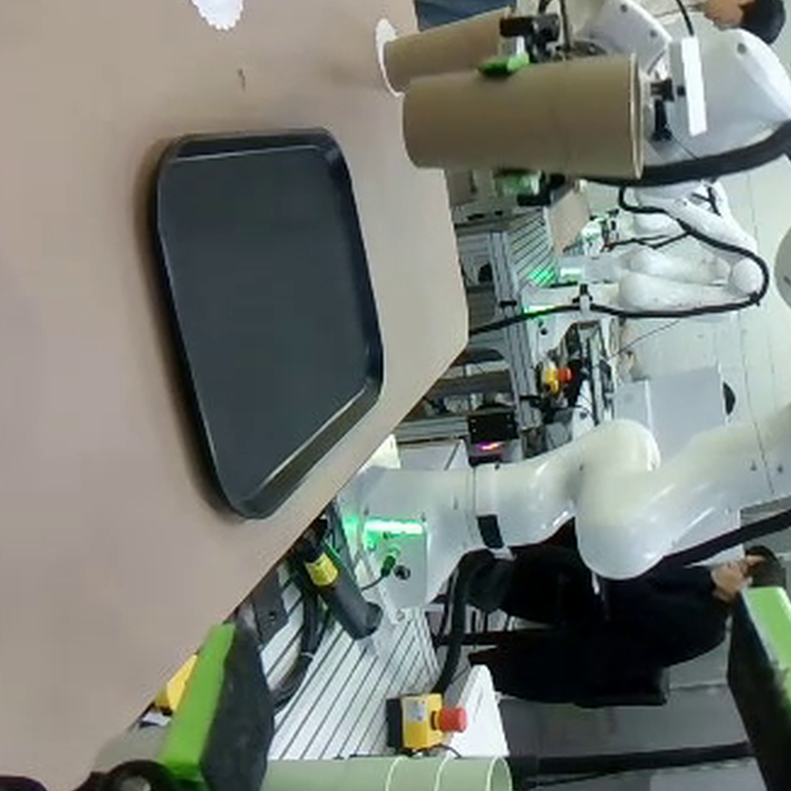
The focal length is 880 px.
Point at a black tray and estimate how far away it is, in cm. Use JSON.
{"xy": [260, 258], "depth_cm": 65.0}
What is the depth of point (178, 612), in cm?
48.1
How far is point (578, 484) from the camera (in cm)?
107.7
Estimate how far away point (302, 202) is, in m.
0.74
